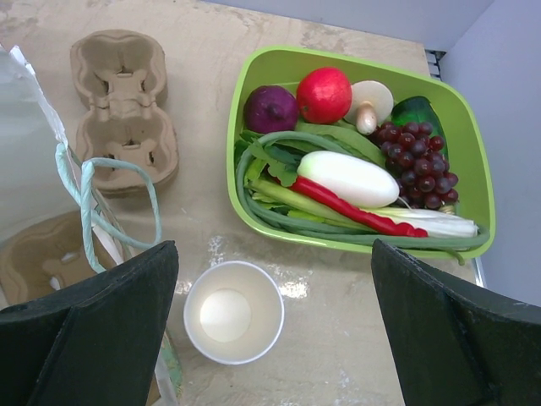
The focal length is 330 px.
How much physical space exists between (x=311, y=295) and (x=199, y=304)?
14.0 centimetres

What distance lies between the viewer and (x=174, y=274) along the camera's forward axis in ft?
0.469

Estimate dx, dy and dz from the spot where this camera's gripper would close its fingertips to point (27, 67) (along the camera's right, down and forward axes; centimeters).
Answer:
(-12.6, -9.0, 1.8)

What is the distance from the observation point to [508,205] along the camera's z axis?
0.508m

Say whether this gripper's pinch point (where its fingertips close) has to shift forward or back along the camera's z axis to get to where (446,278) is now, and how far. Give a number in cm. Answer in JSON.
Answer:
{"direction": "back", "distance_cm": 5.2}

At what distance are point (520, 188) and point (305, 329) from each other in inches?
15.09

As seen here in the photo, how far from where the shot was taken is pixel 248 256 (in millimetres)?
426

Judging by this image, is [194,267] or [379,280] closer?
[379,280]

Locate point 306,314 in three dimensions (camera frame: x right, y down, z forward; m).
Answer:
(0.037, 0.133, 0.417)

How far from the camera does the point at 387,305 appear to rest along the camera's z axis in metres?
0.127

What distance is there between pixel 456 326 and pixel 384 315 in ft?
0.179

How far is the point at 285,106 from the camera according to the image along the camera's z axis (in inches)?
17.27

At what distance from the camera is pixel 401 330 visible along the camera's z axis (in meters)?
0.112

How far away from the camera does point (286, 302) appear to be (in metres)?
0.415

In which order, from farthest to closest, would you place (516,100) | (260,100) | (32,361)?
(516,100) → (260,100) → (32,361)

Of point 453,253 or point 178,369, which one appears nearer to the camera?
point 178,369

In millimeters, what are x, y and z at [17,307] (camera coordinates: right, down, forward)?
(-58, 22, 73)

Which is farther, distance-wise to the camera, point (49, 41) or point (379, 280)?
point (49, 41)

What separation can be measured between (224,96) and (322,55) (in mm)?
155

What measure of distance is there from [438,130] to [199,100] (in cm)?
35.2

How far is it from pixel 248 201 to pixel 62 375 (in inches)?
12.60

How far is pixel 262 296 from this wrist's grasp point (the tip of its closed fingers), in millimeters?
234

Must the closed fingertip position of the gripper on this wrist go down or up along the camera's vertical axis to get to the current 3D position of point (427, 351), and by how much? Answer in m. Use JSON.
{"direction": "down", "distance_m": 0.023}

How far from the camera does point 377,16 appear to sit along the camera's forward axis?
1.949 ft

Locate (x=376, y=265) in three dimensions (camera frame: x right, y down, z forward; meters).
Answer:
(0.042, 0.024, 0.140)

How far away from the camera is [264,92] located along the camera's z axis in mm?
440

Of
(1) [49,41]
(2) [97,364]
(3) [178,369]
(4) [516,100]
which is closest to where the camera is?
(2) [97,364]
